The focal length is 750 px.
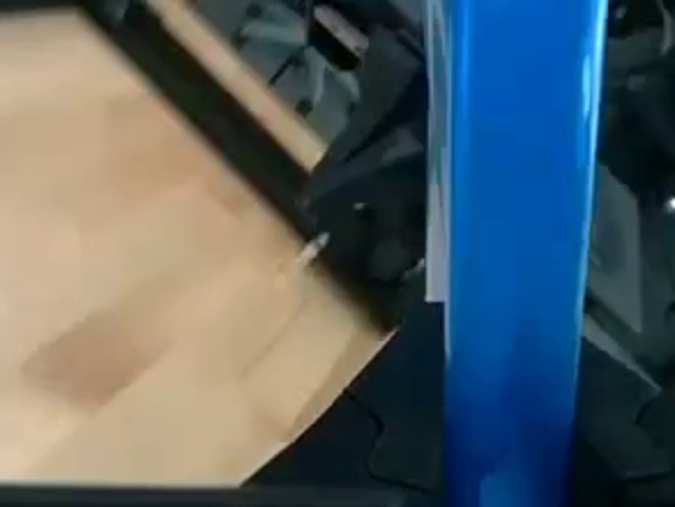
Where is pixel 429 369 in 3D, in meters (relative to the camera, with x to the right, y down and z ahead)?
(0.010, 0.012, 0.080)

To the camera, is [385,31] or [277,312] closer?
[385,31]

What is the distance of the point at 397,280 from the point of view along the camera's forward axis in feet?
2.259

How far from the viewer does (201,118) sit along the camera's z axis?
69.4 cm

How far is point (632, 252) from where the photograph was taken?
46.37 inches

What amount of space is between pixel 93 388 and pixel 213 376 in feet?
0.293

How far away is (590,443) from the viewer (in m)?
0.064

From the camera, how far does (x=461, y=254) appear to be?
65mm

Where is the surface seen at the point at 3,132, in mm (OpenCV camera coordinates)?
(-232, -85, 524)

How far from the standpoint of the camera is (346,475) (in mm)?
60

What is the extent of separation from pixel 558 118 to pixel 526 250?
0.012 metres

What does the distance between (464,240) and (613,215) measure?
1.248m

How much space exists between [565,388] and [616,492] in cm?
1.1

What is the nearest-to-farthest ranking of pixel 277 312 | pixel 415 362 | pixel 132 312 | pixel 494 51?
1. pixel 494 51
2. pixel 415 362
3. pixel 132 312
4. pixel 277 312

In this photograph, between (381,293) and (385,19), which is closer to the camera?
(385,19)

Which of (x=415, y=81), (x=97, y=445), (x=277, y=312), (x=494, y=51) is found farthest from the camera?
(x=277, y=312)

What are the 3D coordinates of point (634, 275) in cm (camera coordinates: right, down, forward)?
(45.1, 3.3, 111.2)

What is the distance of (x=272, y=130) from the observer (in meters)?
0.769

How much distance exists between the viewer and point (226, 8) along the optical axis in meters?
3.131

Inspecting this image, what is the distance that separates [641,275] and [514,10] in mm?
1160

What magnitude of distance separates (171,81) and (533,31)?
26.63 inches

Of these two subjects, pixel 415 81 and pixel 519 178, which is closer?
pixel 519 178

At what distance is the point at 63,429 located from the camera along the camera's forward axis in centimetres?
41.1
